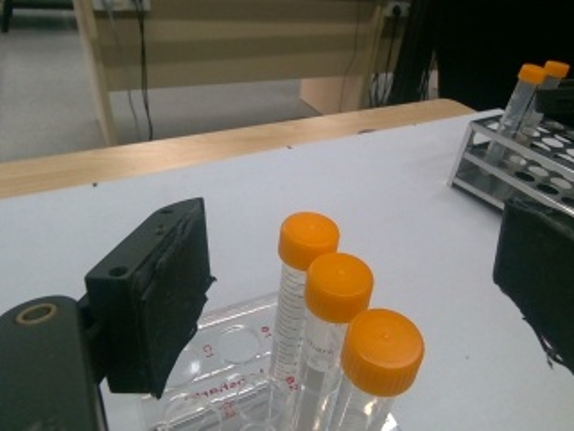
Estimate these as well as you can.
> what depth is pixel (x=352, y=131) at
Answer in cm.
53.8
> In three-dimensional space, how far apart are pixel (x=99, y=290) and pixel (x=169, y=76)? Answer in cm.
155.5
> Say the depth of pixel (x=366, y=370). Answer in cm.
9.5
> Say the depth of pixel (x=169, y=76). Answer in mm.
1474
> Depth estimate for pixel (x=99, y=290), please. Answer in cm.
6.9
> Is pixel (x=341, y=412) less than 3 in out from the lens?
no
